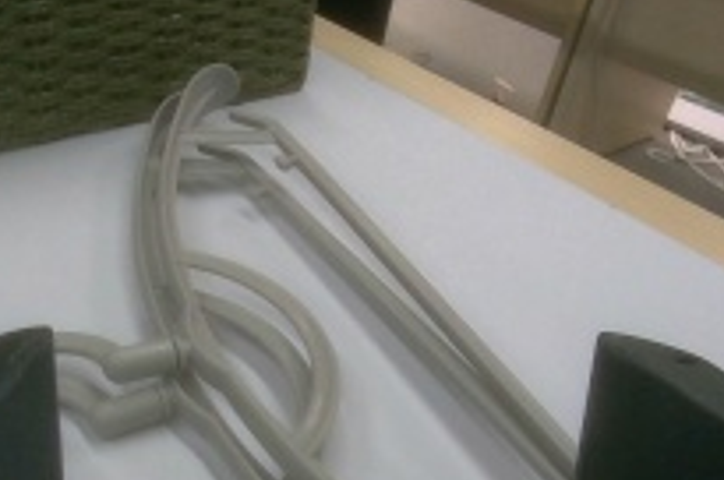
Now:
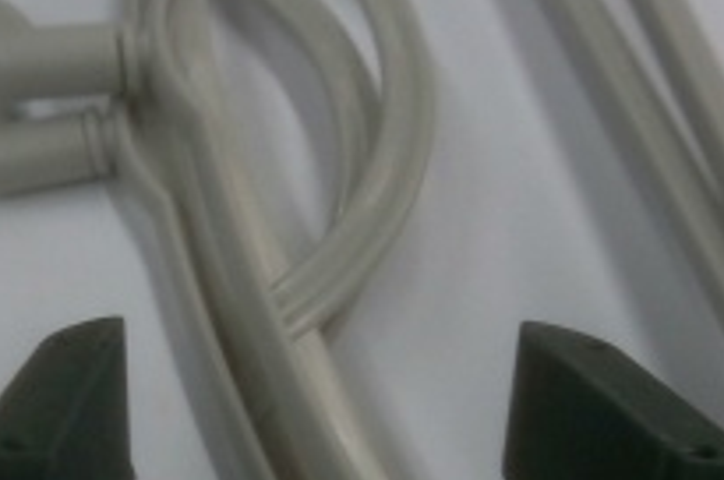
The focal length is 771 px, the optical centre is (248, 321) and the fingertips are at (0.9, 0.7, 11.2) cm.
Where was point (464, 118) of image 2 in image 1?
[354, 377]
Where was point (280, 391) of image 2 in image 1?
out of view
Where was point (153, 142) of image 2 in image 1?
[195, 394]
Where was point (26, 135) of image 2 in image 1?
[128, 400]
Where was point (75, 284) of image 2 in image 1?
[164, 477]
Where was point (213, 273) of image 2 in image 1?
[245, 453]
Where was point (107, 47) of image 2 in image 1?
[169, 348]
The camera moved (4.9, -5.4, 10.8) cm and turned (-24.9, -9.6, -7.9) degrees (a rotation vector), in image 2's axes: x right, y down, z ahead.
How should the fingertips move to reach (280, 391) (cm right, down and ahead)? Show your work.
Same point in image 1: out of view, so can't triangulate
Depth by eye ≈ 13.1 cm
Right of the camera = (x - centre x) × depth / focal length = (280 - 248) × 13.1 / 771 = 0.5 cm
Down from the camera = (y - centre y) × depth / focal length = (391 - 321) × 13.1 / 771 = 1.2 cm
Offset = (right, down, depth) - fingertips = (0.5, 1.2, 13.1) - (0.9, 0.7, 11.2) = (-0.4, 0.5, 1.9) cm
Between the fingers? no
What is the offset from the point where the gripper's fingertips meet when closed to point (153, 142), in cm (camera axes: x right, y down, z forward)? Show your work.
Same point in image 1: (195, 394)
Lens distortion: small
Corrected for the turn = (195, 394) rotated by (24.9, 9.6, 7.9) degrees = (341, 49)
Parallax in x = 341 - 153 = 188 px
Pixels from centre = 341 - 248 = 93 px
Depth = (focal length × move right - pixels from centre × move ahead) / parallax = (771 × 4.9 - 93 × 10.8) / 188 = (3777.9 - 1004.4) / 188 = 2773.5 / 188 = 14.8 cm
Right of the camera = (x - centre x) × depth / focal length = (153 - 248) × 14.8 / 771 = -1.8 cm
Down from the camera = (y - centre y) × depth / focal length = (142 - 321) × 14.8 / 771 = -3.4 cm
Offset = (right, down, depth) - fingertips = (-1.8, -3.4, 14.8) - (0.9, 0.7, 11.2) = (-2.7, -4.1, 3.6) cm
Between the fingers? no
